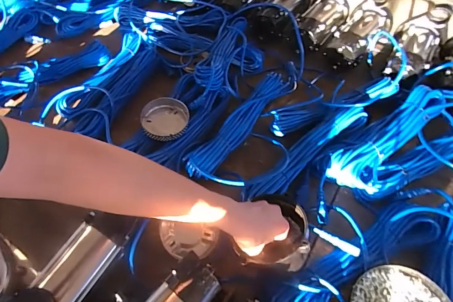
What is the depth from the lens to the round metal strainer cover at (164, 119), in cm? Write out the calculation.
Opposite edges: (139, 119), (189, 119)
Actual size across the view ≈ 11.2 cm
Size in the image = 189 − 139 = 50 px
Focal length ≈ 310 px
Depth = focal length × actual size / size in the image = 310 × 11.2 / 50 = 69.4 cm
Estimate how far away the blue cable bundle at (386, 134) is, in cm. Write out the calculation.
Opposite edges: (337, 184), (446, 96)
Actual size across the view ≈ 29.5 cm
Size in the image = √((446 − 337)² + (184 − 96)²) = 140 px
Depth = focal length × actual size / size in the image = 310 × 29.5 / 140 = 65.3 cm
